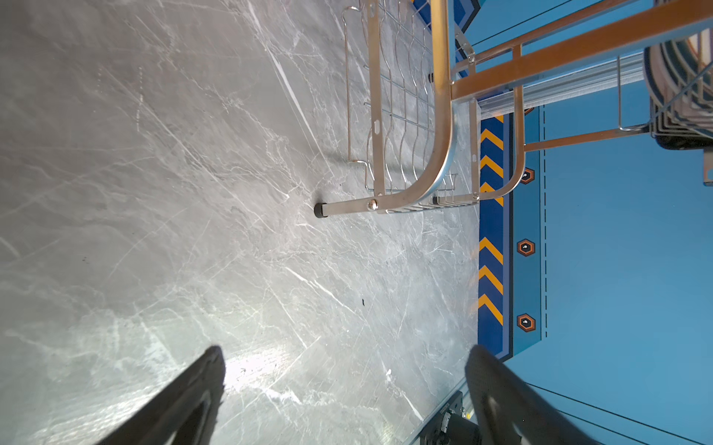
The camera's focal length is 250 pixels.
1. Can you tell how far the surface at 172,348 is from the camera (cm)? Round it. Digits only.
18
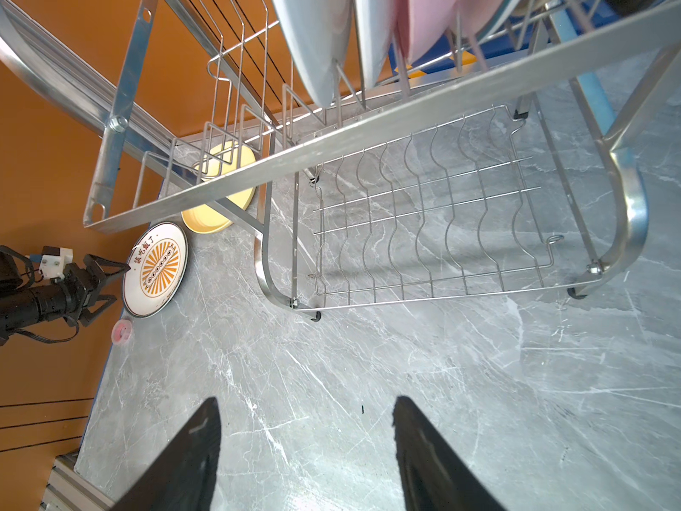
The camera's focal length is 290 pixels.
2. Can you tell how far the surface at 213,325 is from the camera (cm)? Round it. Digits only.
50
